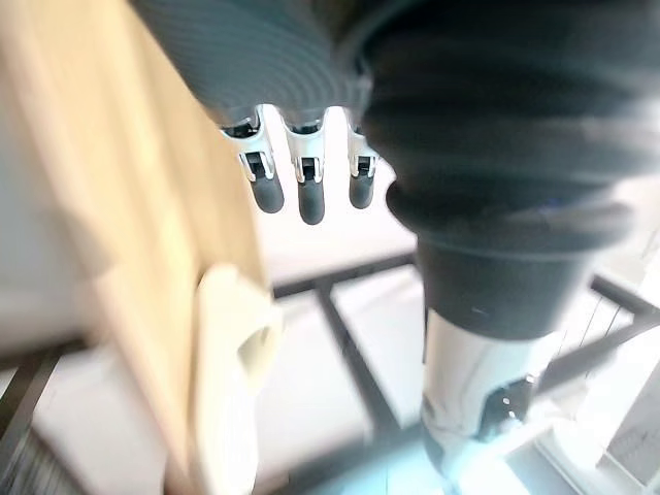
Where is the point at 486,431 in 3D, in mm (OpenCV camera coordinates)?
(38, 45, 79)

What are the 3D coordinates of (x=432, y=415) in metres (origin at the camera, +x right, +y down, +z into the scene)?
(0.028, 0.047, 0.091)

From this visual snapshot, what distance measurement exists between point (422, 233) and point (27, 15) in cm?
12.5

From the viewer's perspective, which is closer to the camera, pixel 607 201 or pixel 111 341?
pixel 607 201

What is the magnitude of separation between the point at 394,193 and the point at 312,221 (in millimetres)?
112

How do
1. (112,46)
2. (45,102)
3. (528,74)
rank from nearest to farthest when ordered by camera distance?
(528,74), (45,102), (112,46)

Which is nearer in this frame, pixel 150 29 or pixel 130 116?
pixel 150 29

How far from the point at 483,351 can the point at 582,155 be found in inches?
1.62

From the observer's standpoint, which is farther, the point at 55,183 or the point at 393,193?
the point at 55,183

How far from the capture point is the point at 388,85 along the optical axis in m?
0.051

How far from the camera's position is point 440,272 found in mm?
65

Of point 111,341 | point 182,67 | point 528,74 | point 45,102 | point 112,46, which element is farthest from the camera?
point 112,46

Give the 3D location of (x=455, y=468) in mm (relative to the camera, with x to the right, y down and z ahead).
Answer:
(36, 66, 96)

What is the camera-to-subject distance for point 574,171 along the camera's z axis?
1.78 inches

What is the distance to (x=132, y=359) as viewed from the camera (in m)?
0.130

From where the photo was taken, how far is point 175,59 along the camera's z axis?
6.1 cm

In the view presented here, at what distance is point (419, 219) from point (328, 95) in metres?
0.032

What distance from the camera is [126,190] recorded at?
0.494ft

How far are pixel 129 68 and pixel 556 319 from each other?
0.247m

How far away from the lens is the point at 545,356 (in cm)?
6.4

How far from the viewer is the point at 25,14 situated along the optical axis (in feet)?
0.275

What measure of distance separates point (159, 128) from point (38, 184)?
0.184 m

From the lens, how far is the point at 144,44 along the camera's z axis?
0.735 feet
